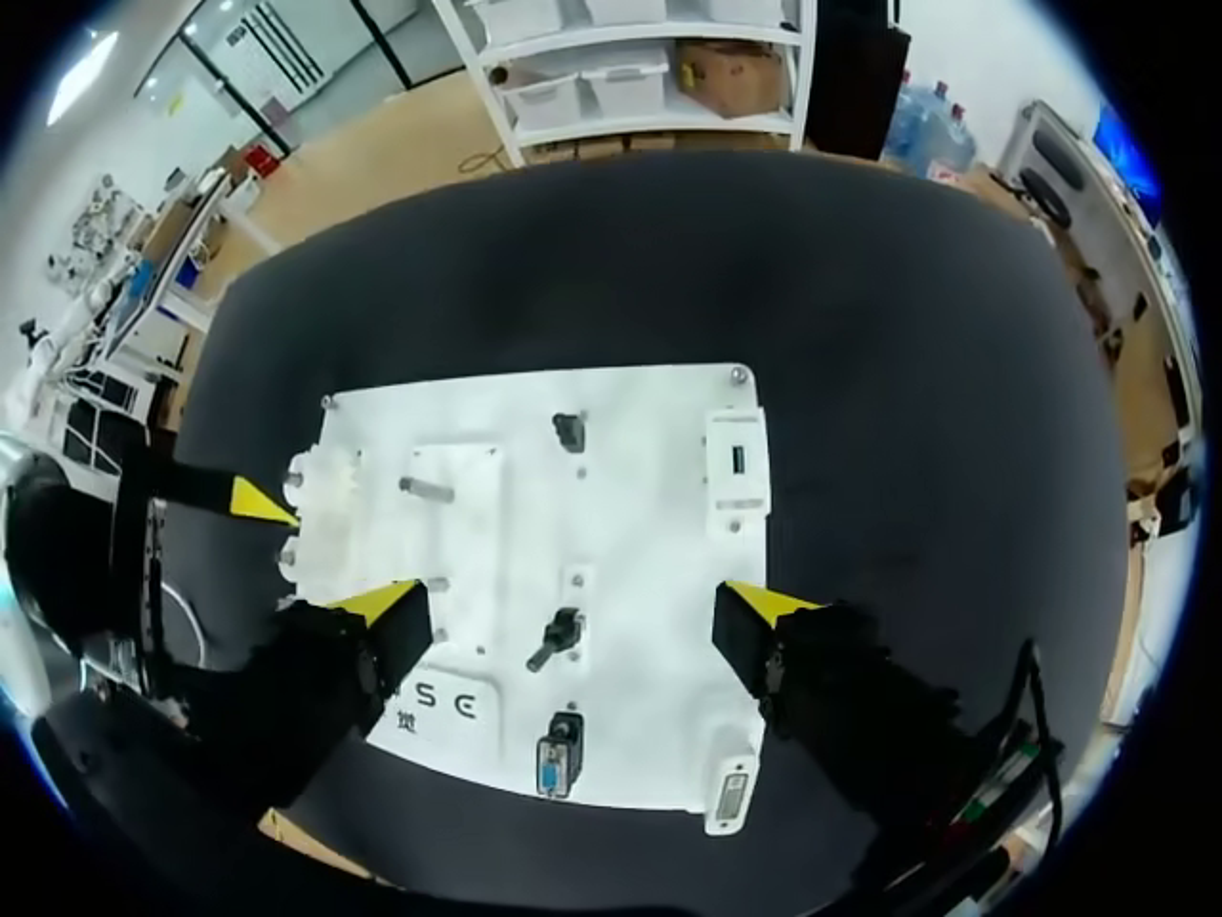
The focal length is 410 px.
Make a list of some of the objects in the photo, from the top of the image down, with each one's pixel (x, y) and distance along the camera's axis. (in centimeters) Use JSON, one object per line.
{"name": "white metal shelf", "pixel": [680, 113], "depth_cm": 103.2}
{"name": "brown cardboard box", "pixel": [718, 140], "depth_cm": 113.1}
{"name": "brown cardboard box", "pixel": [638, 142], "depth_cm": 114.8}
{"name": "brown cardboard box", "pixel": [611, 146], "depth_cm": 117.0}
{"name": "brown cardboard box", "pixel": [547, 153], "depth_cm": 122.7}
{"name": "metal peg", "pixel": [422, 490], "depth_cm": 18.6}
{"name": "white plastic board", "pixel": [564, 543], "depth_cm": 20.1}

